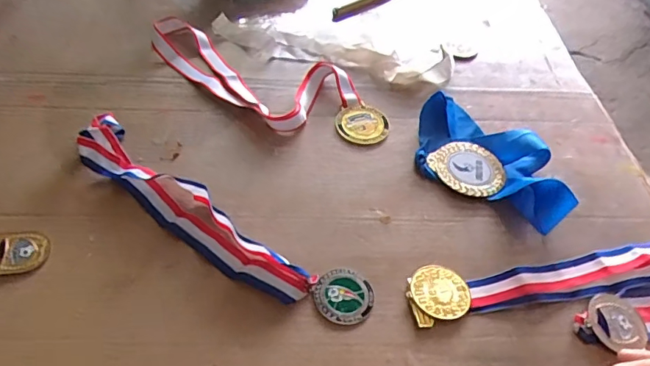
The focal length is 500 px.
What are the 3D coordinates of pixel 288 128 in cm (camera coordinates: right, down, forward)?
(-3.9, -5.7, 52.8)

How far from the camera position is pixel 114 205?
449mm

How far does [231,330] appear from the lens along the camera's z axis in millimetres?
384

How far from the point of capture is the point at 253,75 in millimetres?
595

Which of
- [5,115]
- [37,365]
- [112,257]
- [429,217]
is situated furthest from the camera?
[5,115]

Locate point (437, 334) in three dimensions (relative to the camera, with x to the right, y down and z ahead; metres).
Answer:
(0.089, 0.120, 0.395)

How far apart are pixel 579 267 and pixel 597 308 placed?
0.138ft

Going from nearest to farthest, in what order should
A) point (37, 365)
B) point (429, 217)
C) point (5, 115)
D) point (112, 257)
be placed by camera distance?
1. point (37, 365)
2. point (112, 257)
3. point (429, 217)
4. point (5, 115)

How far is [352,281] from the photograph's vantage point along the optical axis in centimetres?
41.7

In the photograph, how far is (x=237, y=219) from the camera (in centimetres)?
45.3

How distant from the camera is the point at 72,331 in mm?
377

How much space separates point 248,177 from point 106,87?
21.6 centimetres

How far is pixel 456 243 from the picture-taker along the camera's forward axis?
45.9 cm

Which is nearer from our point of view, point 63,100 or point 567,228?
point 567,228

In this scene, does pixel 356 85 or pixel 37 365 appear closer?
pixel 37 365

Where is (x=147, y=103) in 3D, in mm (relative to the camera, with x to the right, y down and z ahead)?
(-195, -87, 548)

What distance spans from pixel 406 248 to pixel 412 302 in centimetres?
5.5

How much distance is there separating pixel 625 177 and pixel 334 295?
1.121 ft

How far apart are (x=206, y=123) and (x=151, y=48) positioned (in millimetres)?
155

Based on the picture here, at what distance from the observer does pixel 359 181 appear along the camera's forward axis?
0.492 metres

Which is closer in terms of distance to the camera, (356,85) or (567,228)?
(567,228)

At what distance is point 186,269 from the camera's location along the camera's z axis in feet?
1.361

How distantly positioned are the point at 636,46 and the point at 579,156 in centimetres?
205.3
